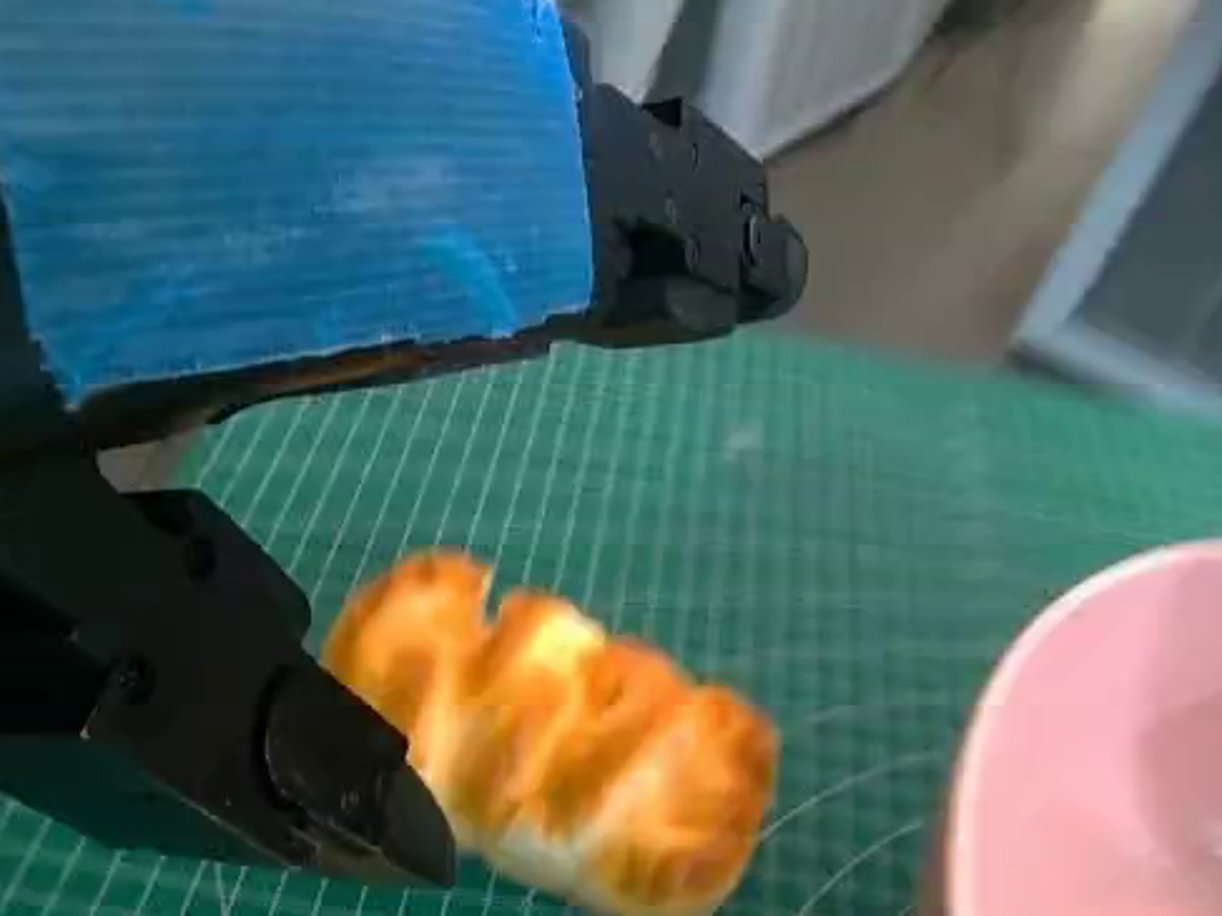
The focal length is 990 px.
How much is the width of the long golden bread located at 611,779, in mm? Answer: approx. 58 millimeters
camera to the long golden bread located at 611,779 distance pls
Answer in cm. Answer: approx. 21.3 centimeters
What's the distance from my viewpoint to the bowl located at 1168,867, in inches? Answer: approx. 9.5 inches
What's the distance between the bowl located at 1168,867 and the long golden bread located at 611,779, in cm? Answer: approx. 14.5 centimeters
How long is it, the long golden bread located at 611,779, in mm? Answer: approx. 110 millimeters
